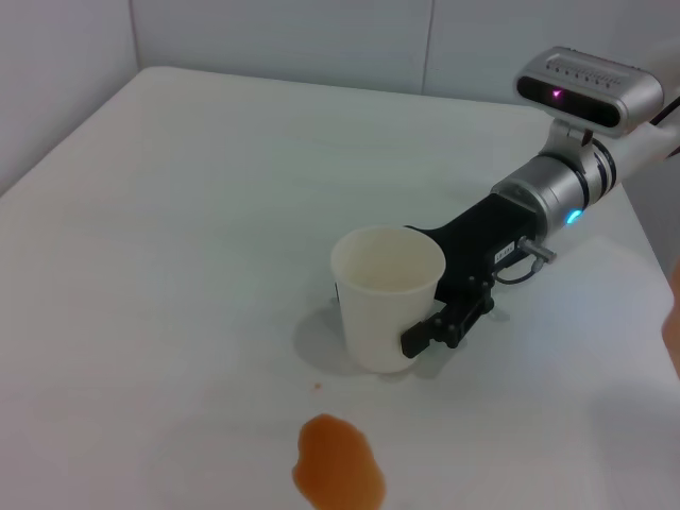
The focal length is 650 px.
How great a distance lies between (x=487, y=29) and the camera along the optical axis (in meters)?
0.789

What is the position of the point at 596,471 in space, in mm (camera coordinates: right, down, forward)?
(158, 128, 392)

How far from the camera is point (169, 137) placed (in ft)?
2.304

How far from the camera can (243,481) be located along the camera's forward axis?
0.367 metres

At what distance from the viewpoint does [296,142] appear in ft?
2.354

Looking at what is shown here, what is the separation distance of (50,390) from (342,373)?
186 mm

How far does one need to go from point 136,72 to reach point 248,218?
387mm

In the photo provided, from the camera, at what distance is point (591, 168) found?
0.467 m

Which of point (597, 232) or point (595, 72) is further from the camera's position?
point (597, 232)

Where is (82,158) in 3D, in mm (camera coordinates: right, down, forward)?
(-250, -99, 651)

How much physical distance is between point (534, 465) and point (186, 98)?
59.1cm

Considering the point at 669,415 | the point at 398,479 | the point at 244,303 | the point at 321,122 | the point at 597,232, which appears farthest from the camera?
the point at 321,122

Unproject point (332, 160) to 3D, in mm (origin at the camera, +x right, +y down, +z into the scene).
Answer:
(-1, -103, 689)

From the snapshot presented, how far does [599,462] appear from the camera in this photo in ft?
1.303

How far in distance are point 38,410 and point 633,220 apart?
54.2 centimetres

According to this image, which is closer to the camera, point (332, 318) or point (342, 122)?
point (332, 318)

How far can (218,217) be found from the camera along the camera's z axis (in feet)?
1.919

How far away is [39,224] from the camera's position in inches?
21.79

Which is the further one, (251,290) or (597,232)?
(597,232)

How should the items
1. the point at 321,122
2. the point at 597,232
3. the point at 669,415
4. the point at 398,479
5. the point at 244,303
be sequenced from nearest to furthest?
the point at 398,479, the point at 669,415, the point at 244,303, the point at 597,232, the point at 321,122

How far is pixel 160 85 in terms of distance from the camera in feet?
2.678

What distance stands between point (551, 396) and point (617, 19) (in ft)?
1.743

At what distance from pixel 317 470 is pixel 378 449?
40mm
